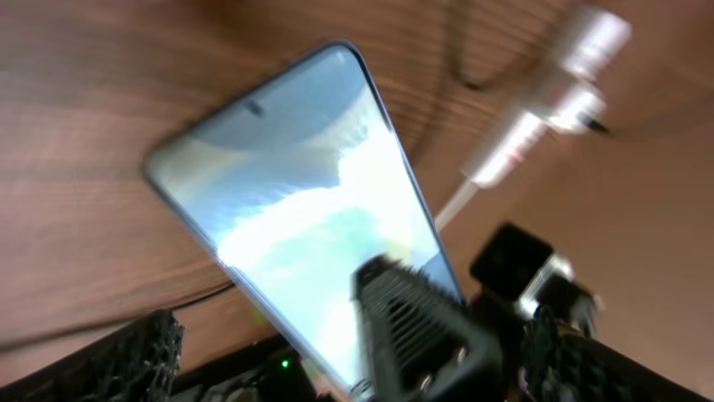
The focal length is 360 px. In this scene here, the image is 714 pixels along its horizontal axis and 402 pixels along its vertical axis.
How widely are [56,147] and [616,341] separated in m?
0.865

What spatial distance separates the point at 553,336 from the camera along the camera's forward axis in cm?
8.5

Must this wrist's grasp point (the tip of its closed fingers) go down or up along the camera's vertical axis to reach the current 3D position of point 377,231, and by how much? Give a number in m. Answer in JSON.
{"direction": "up", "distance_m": 0.022}

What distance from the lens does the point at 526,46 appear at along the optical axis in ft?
1.051

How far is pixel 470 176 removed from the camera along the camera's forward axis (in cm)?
43.3

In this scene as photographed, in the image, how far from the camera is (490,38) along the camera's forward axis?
27.9 centimetres

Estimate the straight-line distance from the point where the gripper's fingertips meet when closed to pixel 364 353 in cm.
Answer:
8.1

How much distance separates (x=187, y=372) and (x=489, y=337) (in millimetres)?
357

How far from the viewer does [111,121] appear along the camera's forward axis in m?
0.156

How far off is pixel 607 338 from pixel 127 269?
2.662ft

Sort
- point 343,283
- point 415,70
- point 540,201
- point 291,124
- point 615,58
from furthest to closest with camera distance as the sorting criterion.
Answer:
point 540,201, point 615,58, point 415,70, point 343,283, point 291,124

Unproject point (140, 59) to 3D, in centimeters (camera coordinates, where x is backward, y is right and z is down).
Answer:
(-14.5, -8.8, -5.7)

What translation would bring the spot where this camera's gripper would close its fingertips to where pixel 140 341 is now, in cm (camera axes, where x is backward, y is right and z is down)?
(1.7, -4.7, -0.3)

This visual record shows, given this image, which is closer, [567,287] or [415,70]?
[567,287]

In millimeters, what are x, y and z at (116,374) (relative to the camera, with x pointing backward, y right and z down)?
(-72, -49, 35)

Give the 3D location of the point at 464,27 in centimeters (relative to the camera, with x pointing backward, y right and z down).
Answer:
(-25.1, 7.4, -12.1)

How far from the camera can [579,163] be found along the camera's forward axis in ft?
2.326

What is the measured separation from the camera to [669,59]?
61.4cm

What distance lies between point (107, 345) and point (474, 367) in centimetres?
15.4

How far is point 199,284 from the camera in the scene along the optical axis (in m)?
0.287

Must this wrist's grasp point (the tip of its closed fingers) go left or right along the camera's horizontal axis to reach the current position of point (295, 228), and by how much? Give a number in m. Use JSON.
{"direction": "left", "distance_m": 0.022}

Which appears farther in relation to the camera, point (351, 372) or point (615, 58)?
point (615, 58)

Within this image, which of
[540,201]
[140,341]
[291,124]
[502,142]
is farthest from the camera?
[540,201]

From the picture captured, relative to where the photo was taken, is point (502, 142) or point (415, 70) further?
point (502, 142)

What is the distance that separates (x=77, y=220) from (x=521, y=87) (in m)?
0.388

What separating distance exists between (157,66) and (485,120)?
31.8 centimetres

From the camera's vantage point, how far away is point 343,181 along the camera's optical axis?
129 millimetres
